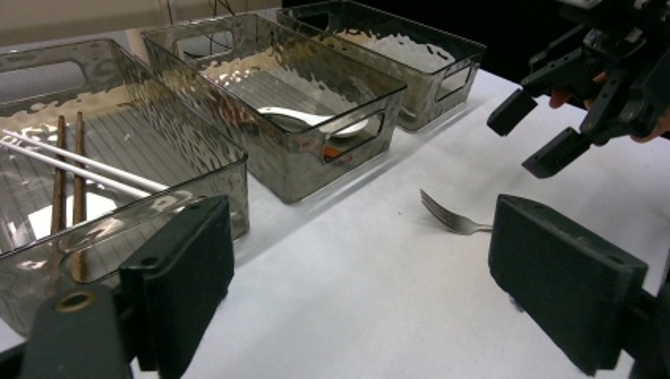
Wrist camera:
[request] Tell me how far it is between the point at (470, 333) and the fork at (454, 218). Report lengths in cm. Reply in plain English.
[reply] It comes to 10.5 cm.
[request] Say whether the point at (636, 54) sits closer to the lens than the fork at (454, 218) does. Write 1 for yes and 0 for no.
[reply] 1
[request] Tell me the distance from the camera to the point at (327, 327). Report lengths in cm. Reply in plain English.
[reply] Somewhere near 22.8 cm.
